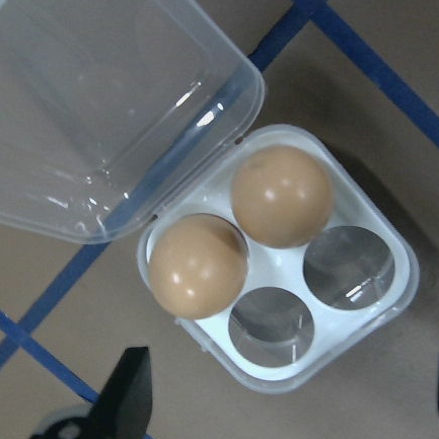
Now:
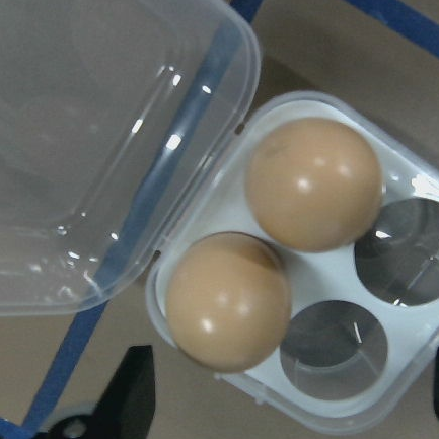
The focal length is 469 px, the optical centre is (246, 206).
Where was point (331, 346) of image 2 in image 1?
[273, 326]
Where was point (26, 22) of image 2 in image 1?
[102, 14]
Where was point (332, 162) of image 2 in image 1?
[294, 185]
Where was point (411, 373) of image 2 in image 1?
[324, 360]
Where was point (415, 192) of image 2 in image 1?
[361, 222]
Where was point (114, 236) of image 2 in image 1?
[125, 195]
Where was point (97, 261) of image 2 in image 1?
[109, 210]
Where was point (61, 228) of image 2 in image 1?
[88, 178]
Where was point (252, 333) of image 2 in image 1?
[207, 292]
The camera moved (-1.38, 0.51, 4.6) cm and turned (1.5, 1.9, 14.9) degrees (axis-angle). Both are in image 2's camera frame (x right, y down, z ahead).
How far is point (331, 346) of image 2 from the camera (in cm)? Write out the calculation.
In image 1: (273, 326)
Lens distortion: small
Without the rotation = (273, 326) rotated by (-1.5, -1.9, -14.9) degrees = (289, 330)
Parallax in x = 289 - 331 = -42 px
Pixels from centre = 289 - 246 = 43 px
Depth = (focal length * move right - pixels from centre * move ahead) / parallax = (469 * (-1.38) - 43 * 4.6) / (-42) = (-647.22 - 197.8) / (-42) = -845.02 / (-42) = 20.1 cm
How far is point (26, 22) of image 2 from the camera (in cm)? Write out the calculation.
In image 1: (102, 14)
Lens distortion: small
Without the rotation = (102, 14) rotated by (-1.5, -1.9, -14.9) degrees = (43, 71)
Parallax in y = 71 - 22 = 49 px
Pixels from centre = 71 - 206 = -135 px
Depth = (focal length * move down - pixels from centre * move ahead) / parallax = (469 * 0.51 - (-135) * 4.6) / 49 = (239.19 - (-621)) / 49 = 860.19 / 49 = 17.6 cm
